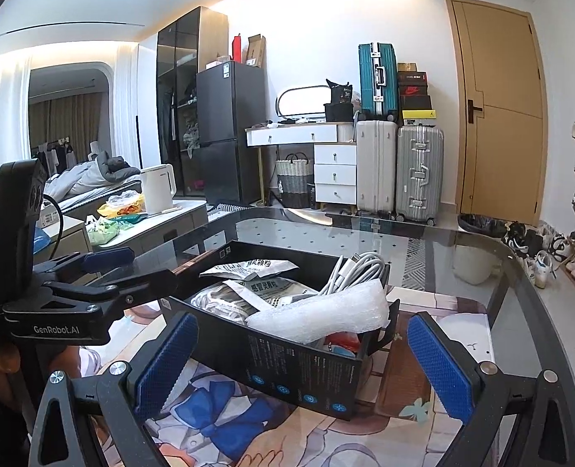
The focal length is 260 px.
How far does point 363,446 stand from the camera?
0.404ft

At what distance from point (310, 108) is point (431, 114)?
1103 millimetres

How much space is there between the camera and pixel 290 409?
16.1 cm

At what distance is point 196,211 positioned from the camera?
1.158 meters

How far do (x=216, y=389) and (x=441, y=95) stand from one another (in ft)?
7.984

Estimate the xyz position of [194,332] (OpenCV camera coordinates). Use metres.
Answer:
(-0.041, 0.042, 0.099)

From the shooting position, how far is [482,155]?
5.524ft

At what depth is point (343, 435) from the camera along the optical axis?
0.135 metres

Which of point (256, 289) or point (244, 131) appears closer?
point (256, 289)

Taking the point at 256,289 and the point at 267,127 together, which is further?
the point at 267,127

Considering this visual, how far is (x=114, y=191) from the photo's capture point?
156.9 centimetres

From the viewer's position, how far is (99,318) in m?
0.094

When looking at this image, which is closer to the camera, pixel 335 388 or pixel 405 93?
pixel 335 388

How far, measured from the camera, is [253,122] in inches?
92.03

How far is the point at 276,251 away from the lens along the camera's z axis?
267 millimetres

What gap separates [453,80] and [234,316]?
96.15 inches

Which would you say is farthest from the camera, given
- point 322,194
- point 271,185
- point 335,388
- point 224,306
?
point 271,185

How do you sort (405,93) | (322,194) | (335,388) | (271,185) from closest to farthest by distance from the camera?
(335,388), (405,93), (322,194), (271,185)

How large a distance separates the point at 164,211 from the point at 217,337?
3.628 feet

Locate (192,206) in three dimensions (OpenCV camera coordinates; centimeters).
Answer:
(-45.4, -13.4, 116.7)

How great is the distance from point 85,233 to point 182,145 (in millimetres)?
2365

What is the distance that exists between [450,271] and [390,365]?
236 mm

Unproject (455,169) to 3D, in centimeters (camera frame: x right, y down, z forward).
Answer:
(147.0, -58.7, 186.4)
